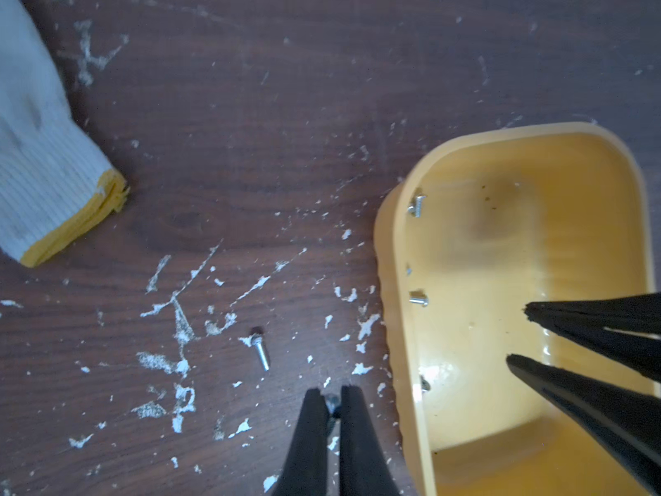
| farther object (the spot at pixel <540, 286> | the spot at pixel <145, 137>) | The spot at pixel <540, 286>. |
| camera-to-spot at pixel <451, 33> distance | 21.1 cm. |
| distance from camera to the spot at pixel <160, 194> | 17.6 cm. |
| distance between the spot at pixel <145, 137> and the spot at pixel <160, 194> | 3.4 cm. |
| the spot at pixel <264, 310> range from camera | 19.2 cm. |
